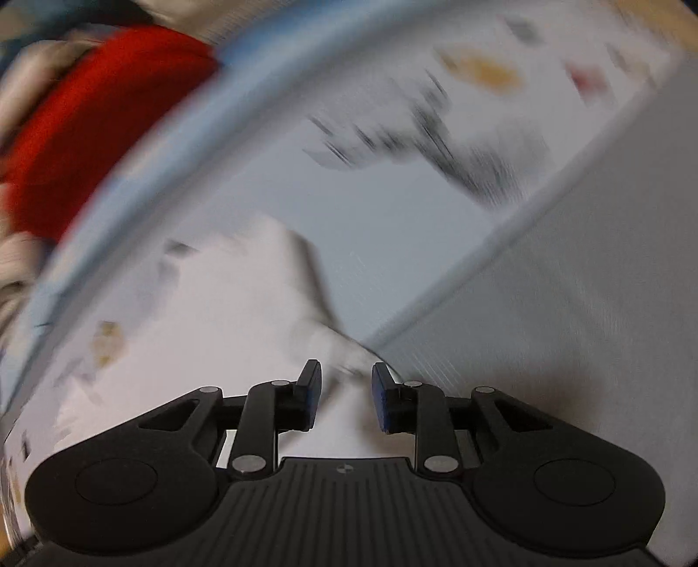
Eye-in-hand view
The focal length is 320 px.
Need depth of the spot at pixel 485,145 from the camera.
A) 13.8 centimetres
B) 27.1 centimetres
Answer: B)
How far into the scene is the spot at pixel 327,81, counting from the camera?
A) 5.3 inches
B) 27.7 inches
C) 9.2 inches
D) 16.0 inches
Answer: D)
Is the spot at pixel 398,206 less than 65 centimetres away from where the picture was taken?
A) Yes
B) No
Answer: A)
